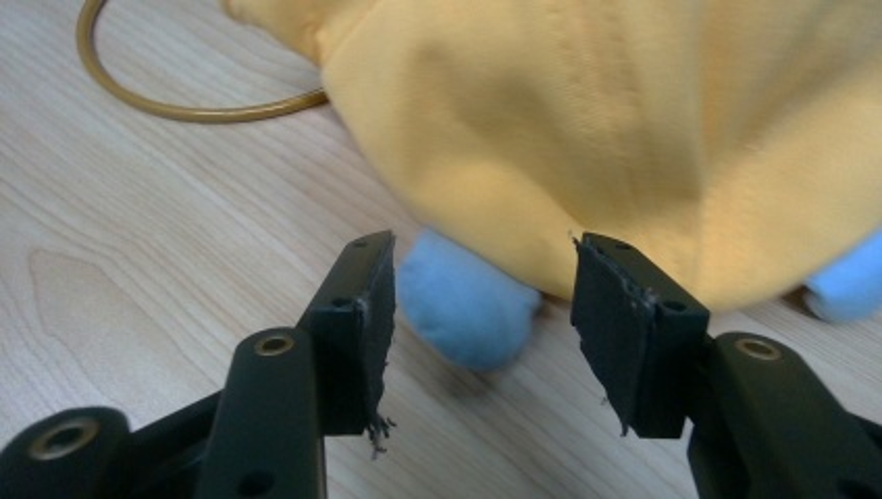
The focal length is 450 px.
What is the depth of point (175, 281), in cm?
15.1
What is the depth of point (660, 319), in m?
0.070
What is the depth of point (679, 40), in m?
0.105
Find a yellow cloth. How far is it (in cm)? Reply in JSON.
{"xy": [660, 123], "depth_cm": 11.2}
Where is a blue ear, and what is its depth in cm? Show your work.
Position in the image: (469, 306)
Edges: (437, 348), (488, 262)
Apparent size = sqrt((488 - 437)^2 + (348 - 262)^2) = 100 px
True size ≈ 2.9 cm
Depth = focal length * true size / apparent size = 450 * 2.9 / 100 = 13.1 cm
